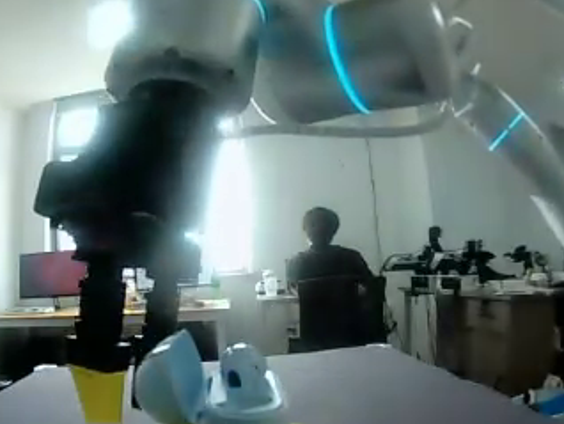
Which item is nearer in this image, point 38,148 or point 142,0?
point 142,0

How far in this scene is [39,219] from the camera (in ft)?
8.638

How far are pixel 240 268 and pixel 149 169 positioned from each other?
2638mm

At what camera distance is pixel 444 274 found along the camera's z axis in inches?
74.58

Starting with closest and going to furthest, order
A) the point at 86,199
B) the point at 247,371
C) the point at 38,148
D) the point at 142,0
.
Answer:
the point at 247,371
the point at 86,199
the point at 142,0
the point at 38,148

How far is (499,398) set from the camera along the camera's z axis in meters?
0.342

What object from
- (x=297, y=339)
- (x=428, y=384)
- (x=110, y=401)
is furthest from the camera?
(x=297, y=339)

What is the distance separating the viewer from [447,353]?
1790 millimetres

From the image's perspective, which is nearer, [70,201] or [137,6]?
[70,201]

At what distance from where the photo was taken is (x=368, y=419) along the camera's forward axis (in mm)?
337

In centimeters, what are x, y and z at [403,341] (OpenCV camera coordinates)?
(86.6, 86.4, 239.5)

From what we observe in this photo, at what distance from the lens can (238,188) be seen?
286.9 cm

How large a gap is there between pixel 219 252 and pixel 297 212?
68.1 cm

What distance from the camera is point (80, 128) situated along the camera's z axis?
9.129 feet

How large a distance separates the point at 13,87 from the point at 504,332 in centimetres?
359.7

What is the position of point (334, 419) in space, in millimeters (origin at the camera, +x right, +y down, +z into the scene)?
(60, 214, 345)

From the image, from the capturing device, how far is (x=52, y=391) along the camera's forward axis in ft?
1.412

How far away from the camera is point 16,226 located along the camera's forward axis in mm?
2518

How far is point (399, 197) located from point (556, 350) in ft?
5.921

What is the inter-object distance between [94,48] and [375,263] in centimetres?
268.4

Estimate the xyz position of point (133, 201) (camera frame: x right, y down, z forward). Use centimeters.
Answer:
(-7.4, -0.7, 17.8)

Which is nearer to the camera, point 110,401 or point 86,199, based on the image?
point 110,401

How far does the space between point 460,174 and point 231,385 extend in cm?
310.0
